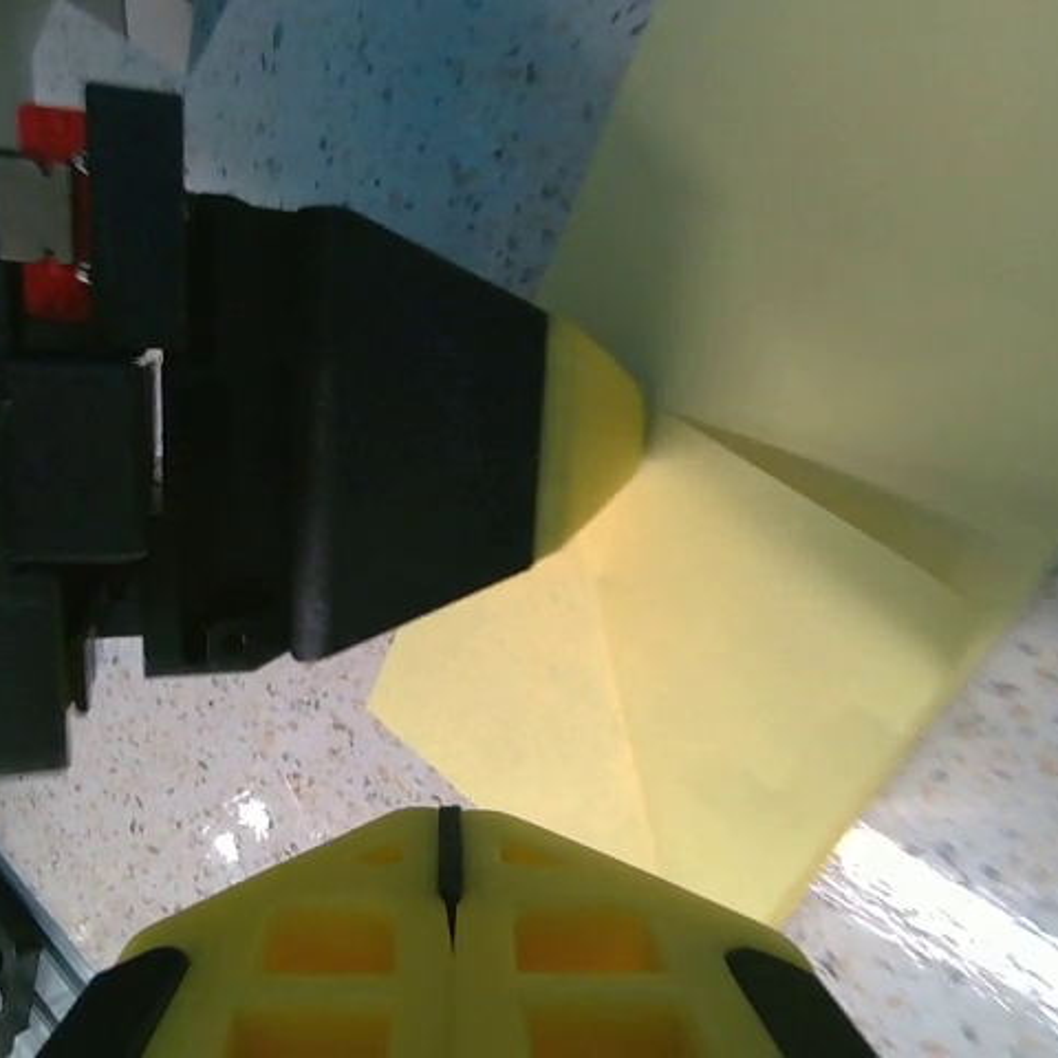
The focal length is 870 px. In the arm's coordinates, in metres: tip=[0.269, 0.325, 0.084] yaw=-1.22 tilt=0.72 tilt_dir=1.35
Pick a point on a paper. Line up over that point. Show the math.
Paper: pixel (851, 243)
Going straight down, the gripper lands at: (705, 695)
Offset right in the image ≈ 0.022 m
Offset up in the image ≈ 0.074 m
Image right, in the arm's axes = (cos(yaw), sin(yaw)) = (cos(-1.22), sin(-1.22)) = (0.344, -0.939)
Image up, in the arm's axes = (-sin(yaw), cos(yaw)) = (0.939, 0.344)
Move = offset right × image right + offset up × image up = 0.022 × (0.344, -0.939) + 0.074 × (0.939, 0.344) = (0.077, 0.005) m
New position = tip + move = (0.269, 0.325) + (0.077, 0.005) = (0.346, 0.330) m
Length of the move = √(0.077² + 0.005²) = 0.077 m
Lined up already (within 0.02 m)? 0.077 ≥ 0.02, so no
